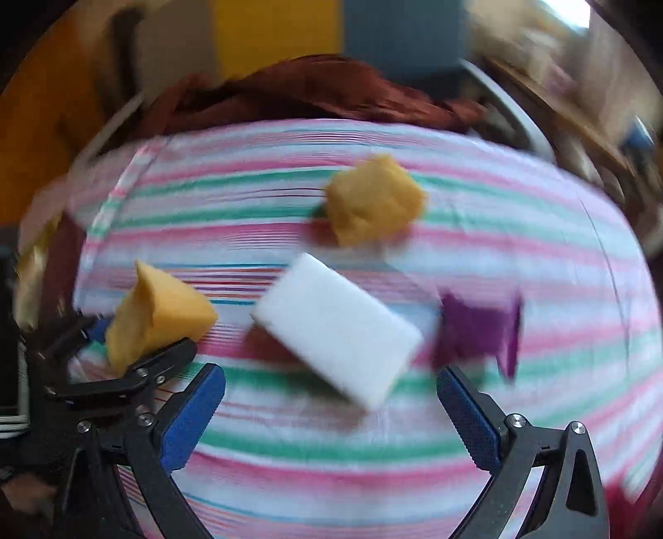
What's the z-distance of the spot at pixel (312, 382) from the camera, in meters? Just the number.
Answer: 0.148
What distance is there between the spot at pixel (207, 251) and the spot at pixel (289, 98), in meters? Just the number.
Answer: 0.267
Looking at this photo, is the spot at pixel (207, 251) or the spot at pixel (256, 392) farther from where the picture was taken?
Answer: spot at pixel (207, 251)
